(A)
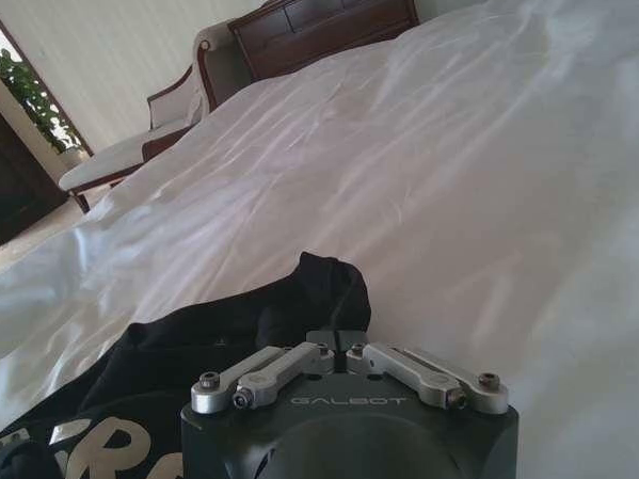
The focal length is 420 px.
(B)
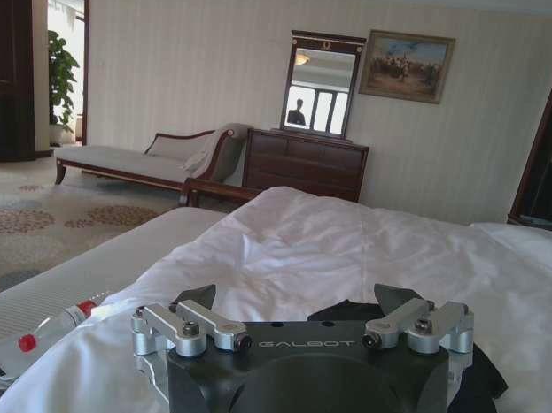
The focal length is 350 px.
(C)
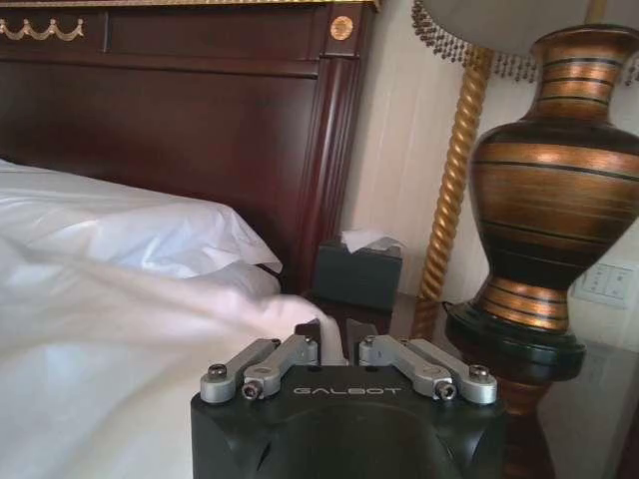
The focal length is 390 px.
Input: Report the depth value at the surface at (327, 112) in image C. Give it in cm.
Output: The surface at (327, 112) in image C sits about 75 cm away.
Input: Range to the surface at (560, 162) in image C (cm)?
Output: Close to 40 cm.
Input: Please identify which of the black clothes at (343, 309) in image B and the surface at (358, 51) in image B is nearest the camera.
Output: Closer: the black clothes at (343, 309) in image B
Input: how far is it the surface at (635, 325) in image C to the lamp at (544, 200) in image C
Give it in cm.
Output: It's about 44 cm.
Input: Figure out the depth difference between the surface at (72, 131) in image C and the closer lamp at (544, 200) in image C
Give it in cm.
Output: Depth difference is 65 cm.
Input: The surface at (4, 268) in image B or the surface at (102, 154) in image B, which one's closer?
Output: The surface at (4, 268) in image B is closer to the camera.
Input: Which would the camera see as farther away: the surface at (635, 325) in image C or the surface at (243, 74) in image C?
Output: The more distant is the surface at (243, 74) in image C.
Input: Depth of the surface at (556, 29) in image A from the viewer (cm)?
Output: Maybe 63 cm.
